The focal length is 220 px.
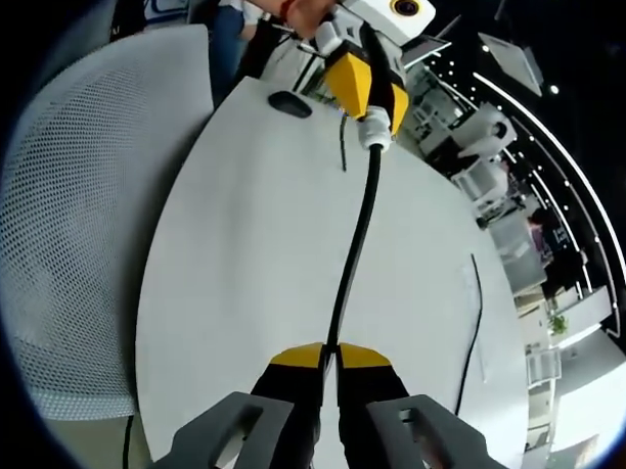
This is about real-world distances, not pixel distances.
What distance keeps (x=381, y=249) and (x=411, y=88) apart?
5563 mm

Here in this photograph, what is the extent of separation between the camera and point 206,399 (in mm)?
120

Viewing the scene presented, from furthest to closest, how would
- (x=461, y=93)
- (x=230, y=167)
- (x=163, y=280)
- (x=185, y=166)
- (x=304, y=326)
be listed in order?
1. (x=461, y=93)
2. (x=230, y=167)
3. (x=185, y=166)
4. (x=304, y=326)
5. (x=163, y=280)

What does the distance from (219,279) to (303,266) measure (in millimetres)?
92

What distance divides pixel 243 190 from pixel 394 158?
1.521 feet

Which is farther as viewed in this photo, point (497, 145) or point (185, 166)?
point (497, 145)

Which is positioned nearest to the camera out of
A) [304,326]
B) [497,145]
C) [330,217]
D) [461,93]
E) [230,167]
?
[304,326]

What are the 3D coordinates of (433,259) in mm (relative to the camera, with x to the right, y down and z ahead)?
(240, 48, 385)

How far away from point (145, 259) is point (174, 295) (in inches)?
2.79

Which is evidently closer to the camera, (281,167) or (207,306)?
(207,306)

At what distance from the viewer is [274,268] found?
0.714ft

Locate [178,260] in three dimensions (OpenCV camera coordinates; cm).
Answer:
(-12.4, 2.3, 17.2)

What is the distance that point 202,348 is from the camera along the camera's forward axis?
5.64 inches

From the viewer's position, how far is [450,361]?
0.265m

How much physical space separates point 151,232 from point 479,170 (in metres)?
3.046

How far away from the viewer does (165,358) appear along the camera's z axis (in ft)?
0.401

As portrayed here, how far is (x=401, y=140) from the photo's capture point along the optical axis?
132.49 inches

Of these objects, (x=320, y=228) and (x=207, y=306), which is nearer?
(x=207, y=306)

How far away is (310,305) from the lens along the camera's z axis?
8.46 inches

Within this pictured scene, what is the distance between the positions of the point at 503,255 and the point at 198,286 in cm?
262.8

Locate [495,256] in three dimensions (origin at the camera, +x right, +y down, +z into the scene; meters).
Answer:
(0.819, 0.096, 0.718)

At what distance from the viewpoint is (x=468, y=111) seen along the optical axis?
3.251 metres

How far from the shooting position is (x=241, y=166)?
269 mm
